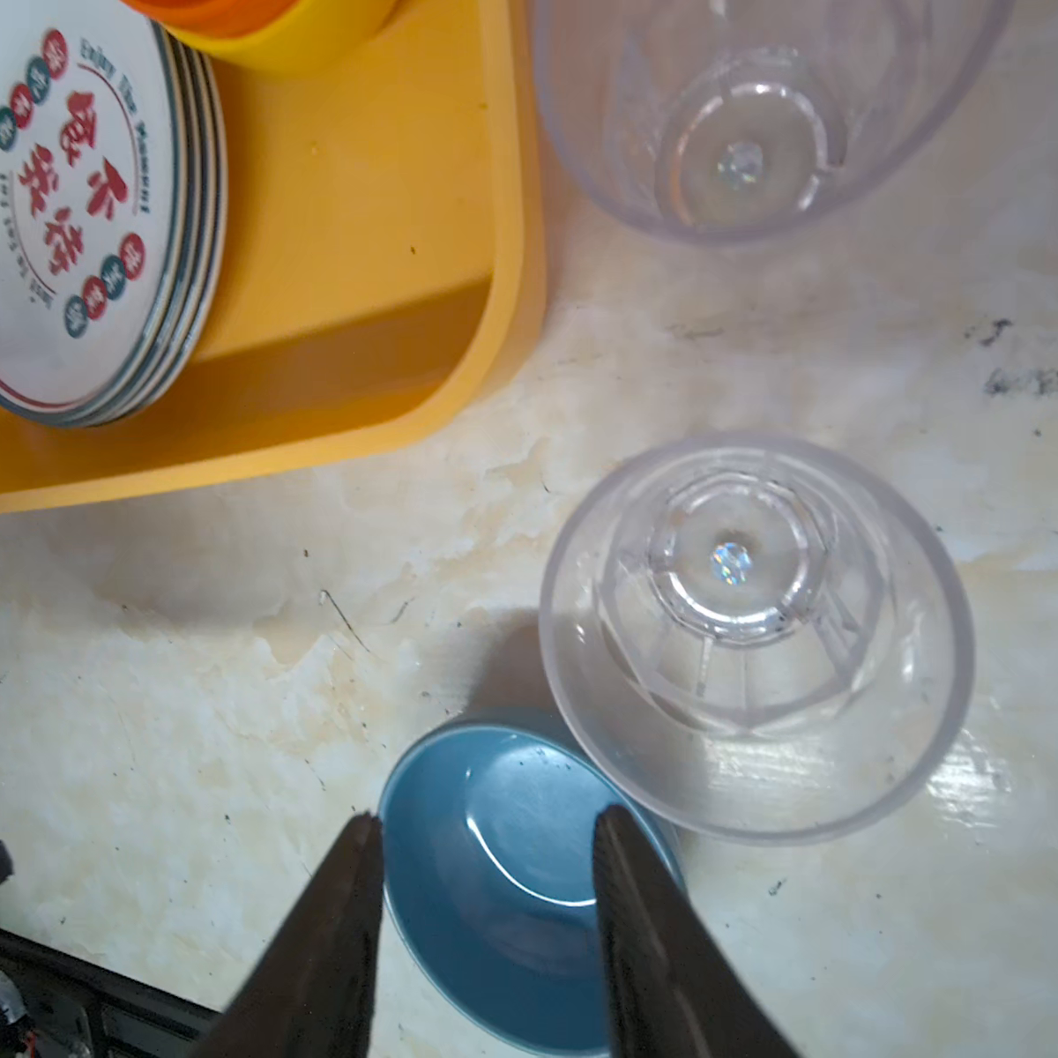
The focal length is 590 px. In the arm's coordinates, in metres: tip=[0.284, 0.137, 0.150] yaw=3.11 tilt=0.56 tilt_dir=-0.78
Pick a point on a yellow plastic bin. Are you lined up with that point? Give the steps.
Yellow plastic bin: pixel (361, 301)
Where the gripper would land: (572, 706)
Error right in the image ≈ -0.115 m
Error up in the image ≈ 0.114 m
Image right, in the arm's axes = (cos(yaw), sin(yaw)) = (cos(3.11), sin(3.11)) = (-1.000, 0.032)
Image up, in the arm's axes = (-sin(yaw), cos(yaw)) = (-0.032, -1.000)
Move = error right × image right + error up × image up = -0.115 × (-1.000, 0.032) + 0.114 × (-0.032, -1.000) = (0.111, -0.118) m
Goal = tip + move = (0.284, 0.137) + (0.111, -0.118) = (0.395, 0.019) m
Length of the move = √(0.111² + (-0.118)²) = 0.162 m
Lined up (within 0.02 m)? 0.162 ≥ 0.02, so no
